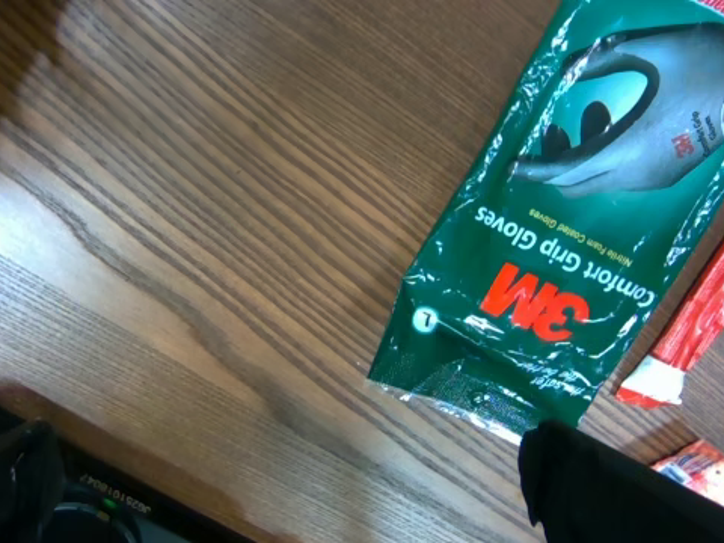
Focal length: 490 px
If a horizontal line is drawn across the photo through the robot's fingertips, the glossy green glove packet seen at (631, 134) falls above it.
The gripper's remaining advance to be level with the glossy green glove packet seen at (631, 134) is 17.3cm.
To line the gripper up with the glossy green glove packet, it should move 16.4cm to the right and 2.9cm up.
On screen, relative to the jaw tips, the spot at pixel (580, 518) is lower.
